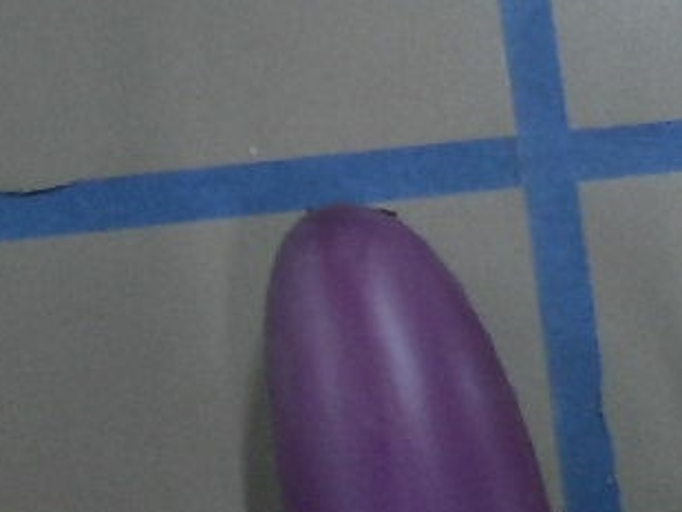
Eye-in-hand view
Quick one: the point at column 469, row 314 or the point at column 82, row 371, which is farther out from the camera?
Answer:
the point at column 82, row 371
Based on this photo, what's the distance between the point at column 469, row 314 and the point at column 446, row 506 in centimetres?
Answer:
3.1 centimetres
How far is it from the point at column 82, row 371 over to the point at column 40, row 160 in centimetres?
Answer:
4.0 centimetres
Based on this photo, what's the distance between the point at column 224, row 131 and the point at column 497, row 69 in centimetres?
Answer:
5.2 centimetres
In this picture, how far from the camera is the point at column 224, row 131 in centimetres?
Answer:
19.4 centimetres
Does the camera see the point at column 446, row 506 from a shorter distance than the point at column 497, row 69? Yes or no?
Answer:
yes
